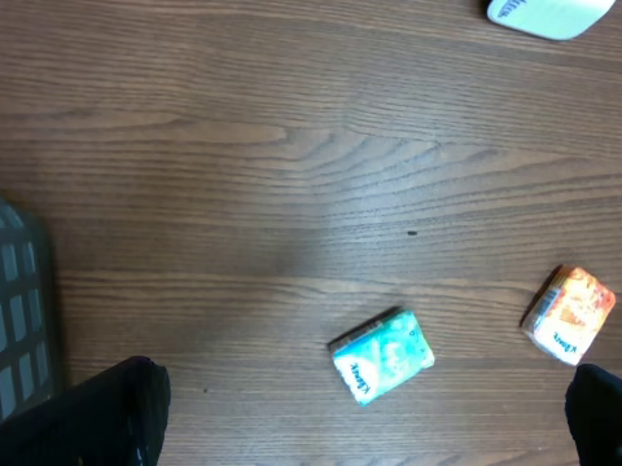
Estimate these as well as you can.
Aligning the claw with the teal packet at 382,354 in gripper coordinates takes 1.5 cm right and 16.5 cm down.
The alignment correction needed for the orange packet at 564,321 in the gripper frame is 17.5 cm right and 15.8 cm down.
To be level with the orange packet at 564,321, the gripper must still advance 22.6 cm.
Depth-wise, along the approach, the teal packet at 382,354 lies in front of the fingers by 19.3 cm.
